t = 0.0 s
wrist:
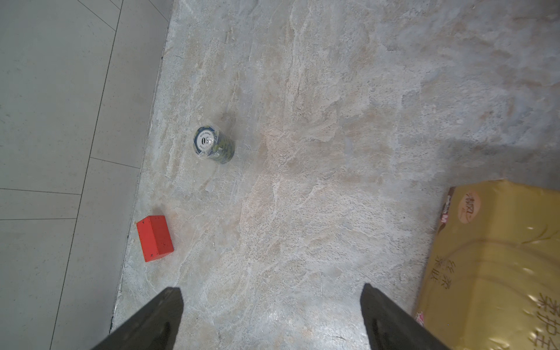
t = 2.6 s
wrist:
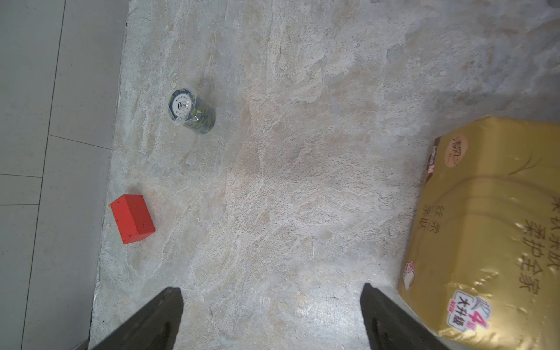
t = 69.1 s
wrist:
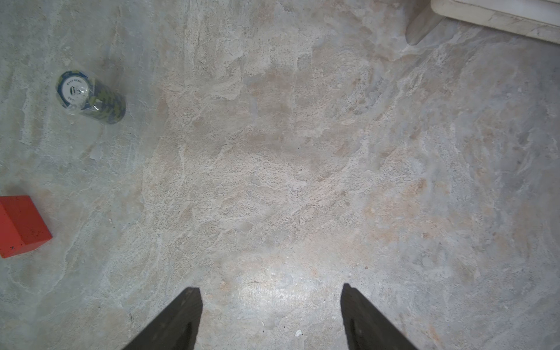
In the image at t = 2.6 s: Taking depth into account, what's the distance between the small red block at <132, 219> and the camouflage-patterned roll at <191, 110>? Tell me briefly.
About 16 cm apart.
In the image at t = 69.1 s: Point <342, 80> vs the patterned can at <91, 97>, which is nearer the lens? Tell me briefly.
That's the patterned can at <91, 97>.
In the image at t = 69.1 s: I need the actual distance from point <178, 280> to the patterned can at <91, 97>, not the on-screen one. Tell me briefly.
Roughly 21 cm in a straight line.
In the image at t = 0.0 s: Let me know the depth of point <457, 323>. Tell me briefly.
Somewhere near 14 cm.
